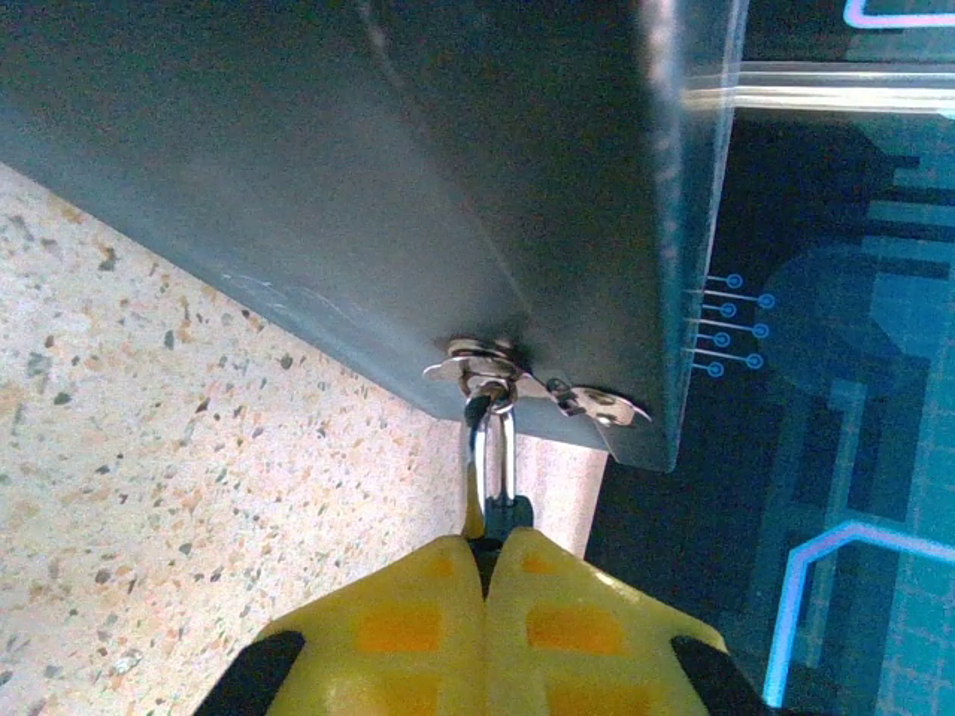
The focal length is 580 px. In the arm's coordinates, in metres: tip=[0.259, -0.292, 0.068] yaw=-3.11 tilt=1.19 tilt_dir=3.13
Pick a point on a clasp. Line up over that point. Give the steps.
Clasp: pixel (485, 358)
Going straight down, the gripper lands at: (209, 477)
Offset right in the picture ≈ 0.020 m
Offset up in the picture ≈ 0.027 m
Picture right, in the arm's axes = (cos(yaw), sin(yaw)) = (cos(-3.11), sin(-3.11)) = (-1.000, -0.032)
Picture up, in the arm's axes = (-sin(yaw), cos(yaw)) = (0.032, -1.000)
Move = offset right * picture right + offset up * picture up = 0.020 * (-1.000, -0.032) + 0.027 * (0.032, -1.000) = (-0.019, -0.028) m
New position = tip + move = (0.259, -0.292) + (-0.019, -0.028) = (0.240, -0.320) m
Distance to move = sqrt((-0.019)^2 + (-0.028)^2) = 0.034 m
Lined up before moving (within 0.02 m)? 0.034 >= 0.02, so no
